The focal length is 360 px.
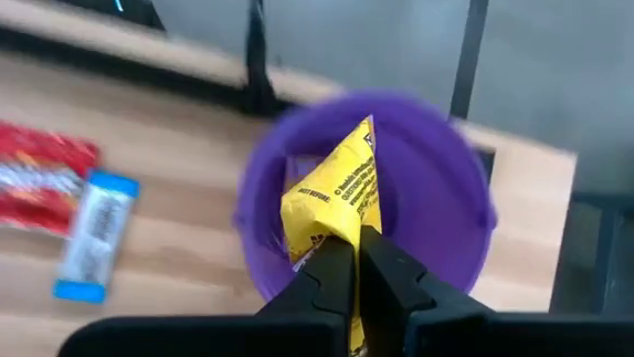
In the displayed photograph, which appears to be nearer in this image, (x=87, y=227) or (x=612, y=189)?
(x=87, y=227)

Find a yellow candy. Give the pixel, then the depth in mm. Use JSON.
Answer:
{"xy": [337, 199], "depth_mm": 99}

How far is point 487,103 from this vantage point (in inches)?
52.46

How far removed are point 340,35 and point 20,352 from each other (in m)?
1.16

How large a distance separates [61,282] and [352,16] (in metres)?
1.19

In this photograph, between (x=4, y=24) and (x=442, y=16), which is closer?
(x=4, y=24)

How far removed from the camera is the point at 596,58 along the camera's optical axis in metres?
1.45

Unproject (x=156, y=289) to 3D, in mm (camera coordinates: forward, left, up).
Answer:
(284, 127, -87)

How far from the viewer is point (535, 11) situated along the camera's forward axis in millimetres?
1382

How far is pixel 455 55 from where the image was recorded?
1302 millimetres

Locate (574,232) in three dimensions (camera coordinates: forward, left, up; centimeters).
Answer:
(132.9, -97.7, -20.5)

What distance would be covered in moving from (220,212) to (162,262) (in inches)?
2.32

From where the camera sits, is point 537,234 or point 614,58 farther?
point 614,58

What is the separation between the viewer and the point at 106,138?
27.6cm

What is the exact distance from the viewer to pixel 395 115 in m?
0.22

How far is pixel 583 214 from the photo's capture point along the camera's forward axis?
133.8 centimetres

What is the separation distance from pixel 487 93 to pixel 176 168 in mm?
1326

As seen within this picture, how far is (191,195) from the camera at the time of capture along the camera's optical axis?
11.40 inches
